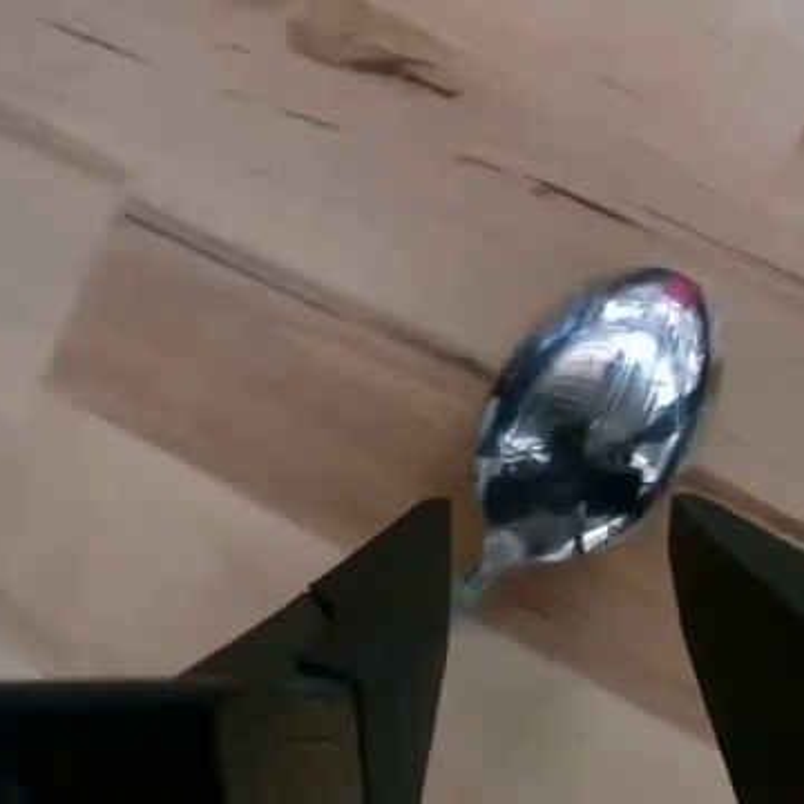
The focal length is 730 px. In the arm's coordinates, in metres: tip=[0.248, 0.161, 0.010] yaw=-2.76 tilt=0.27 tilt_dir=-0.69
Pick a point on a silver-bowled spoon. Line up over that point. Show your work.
Silver-bowled spoon: pixel (595, 414)
Where the gripper would land: (570, 497)
Error right in the picture ≈ 0.005 m
Error up in the picture ≈ 0.014 m
Picture right, in the arm's axes = (cos(yaw), sin(yaw)) = (cos(-2.76), sin(-2.76)) = (-0.928, -0.372)
Picture up, in the arm's axes = (-sin(yaw), cos(yaw)) = (0.372, -0.928)
Move = error right × picture right + error up × picture up = 0.005 × (-0.928, -0.372) + 0.014 × (0.372, -0.928) = (0.001, -0.015) m
New position = tip + move = (0.248, 0.161) + (0.001, -0.015) = (0.249, 0.146) m
Length of the move = √(0.001² + (-0.015)²) = 0.015 m
Already lined up (within 0.02 m)? 0.015 < 0.02, so yes
